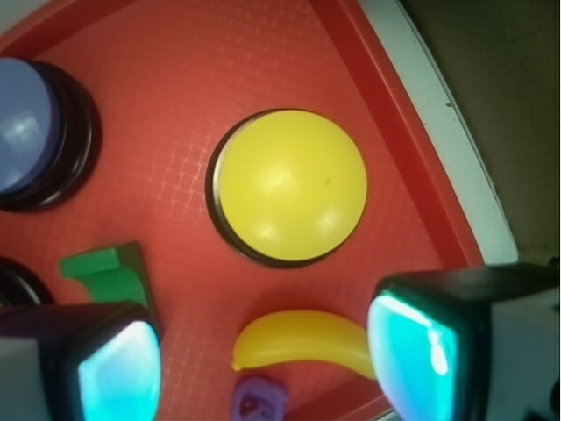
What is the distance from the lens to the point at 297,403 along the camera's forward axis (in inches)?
6.86

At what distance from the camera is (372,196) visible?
0.571ft

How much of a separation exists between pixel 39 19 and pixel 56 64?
2.6 centimetres

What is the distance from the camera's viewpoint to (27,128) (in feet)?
0.418

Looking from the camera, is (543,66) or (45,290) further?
(45,290)

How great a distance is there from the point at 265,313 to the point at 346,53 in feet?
0.528

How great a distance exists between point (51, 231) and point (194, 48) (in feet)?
0.440

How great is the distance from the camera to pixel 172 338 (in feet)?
0.548

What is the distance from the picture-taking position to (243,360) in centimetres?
15.2

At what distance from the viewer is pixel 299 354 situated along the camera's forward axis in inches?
5.84

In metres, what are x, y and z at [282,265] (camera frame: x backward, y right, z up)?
(-0.154, 0.009, -0.027)

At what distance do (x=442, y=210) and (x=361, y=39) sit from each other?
10.7 cm

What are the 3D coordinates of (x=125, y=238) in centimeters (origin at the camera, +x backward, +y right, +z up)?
(-16.3, -8.0, -1.3)

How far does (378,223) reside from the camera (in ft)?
0.574

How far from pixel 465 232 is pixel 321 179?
0.100 meters

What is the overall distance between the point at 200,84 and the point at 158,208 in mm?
75

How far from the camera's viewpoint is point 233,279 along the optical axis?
169mm

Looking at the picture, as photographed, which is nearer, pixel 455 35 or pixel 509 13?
pixel 509 13

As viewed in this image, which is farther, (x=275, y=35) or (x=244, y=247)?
(x=275, y=35)

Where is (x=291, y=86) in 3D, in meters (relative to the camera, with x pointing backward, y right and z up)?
(-0.169, 0.015, 0.075)

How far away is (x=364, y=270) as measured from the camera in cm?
17.5
